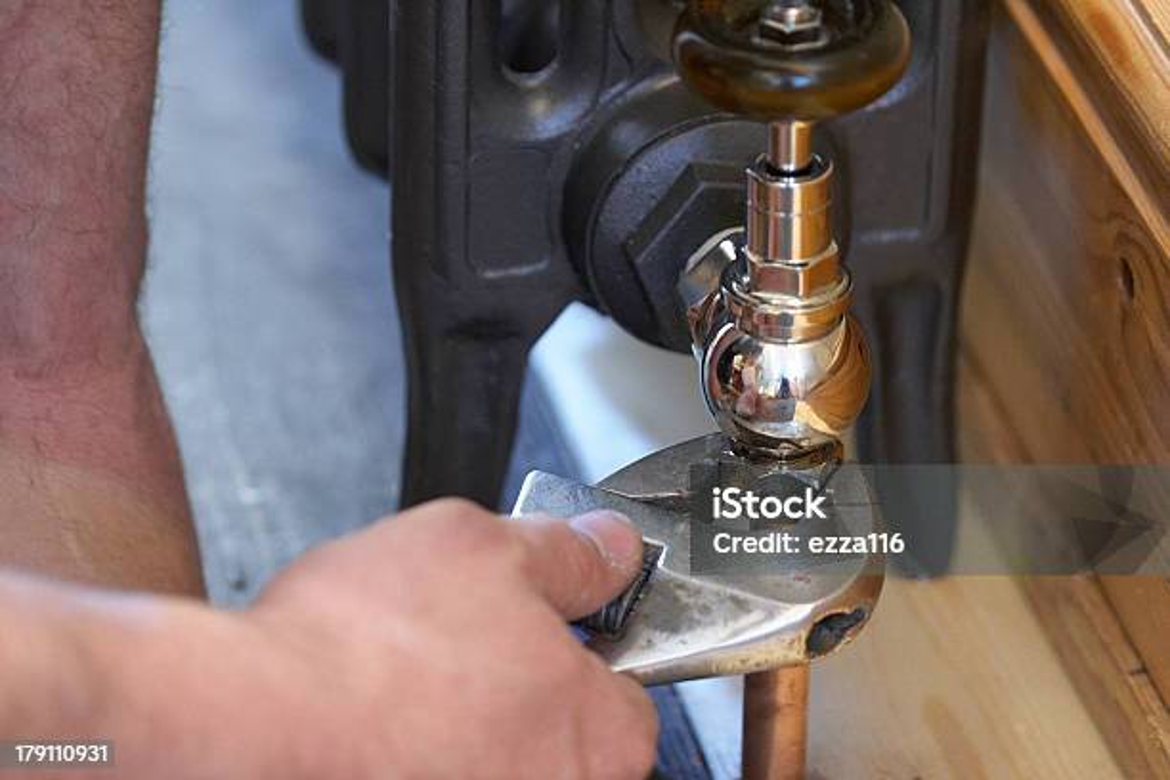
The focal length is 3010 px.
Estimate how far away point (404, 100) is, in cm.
83.7
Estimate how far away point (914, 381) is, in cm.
90.4
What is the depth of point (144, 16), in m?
0.885
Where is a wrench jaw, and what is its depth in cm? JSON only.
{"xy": [719, 603], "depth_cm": 71.2}
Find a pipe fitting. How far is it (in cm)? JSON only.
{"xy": [779, 322], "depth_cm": 70.3}
